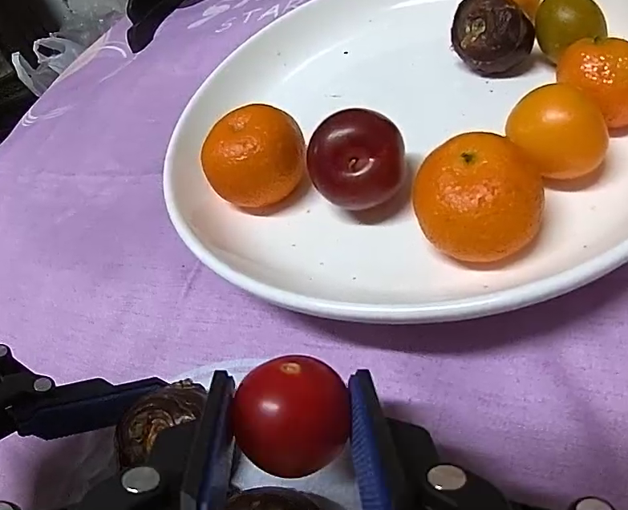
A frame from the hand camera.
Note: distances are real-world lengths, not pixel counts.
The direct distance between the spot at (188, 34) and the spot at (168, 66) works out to 5 cm.
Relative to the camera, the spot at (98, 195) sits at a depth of 31 cm.
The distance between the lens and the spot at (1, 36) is 120 cm.
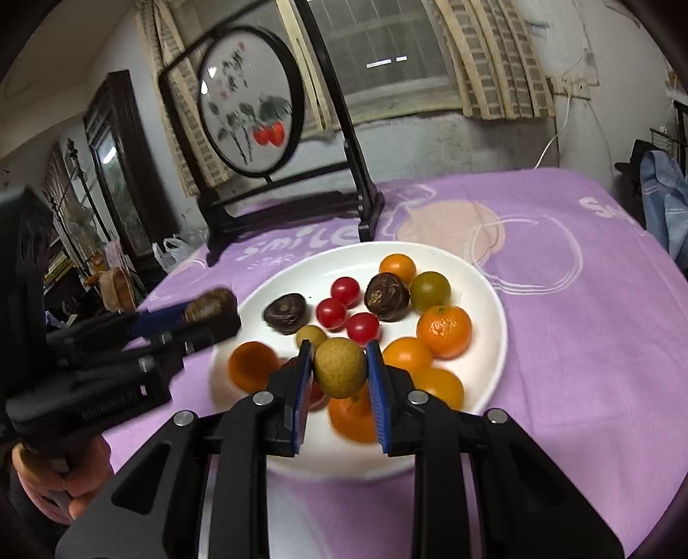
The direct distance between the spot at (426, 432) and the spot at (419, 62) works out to 109 cm.
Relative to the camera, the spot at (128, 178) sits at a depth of 106 cm.
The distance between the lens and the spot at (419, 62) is 69 cm.
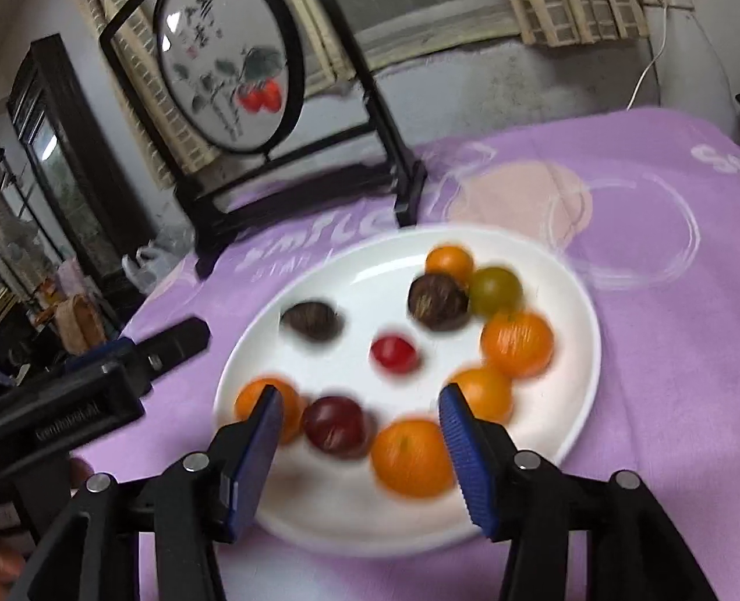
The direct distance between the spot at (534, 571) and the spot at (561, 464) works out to 13 cm.
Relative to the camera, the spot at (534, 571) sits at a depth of 4 cm.
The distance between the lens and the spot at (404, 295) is 29 cm.
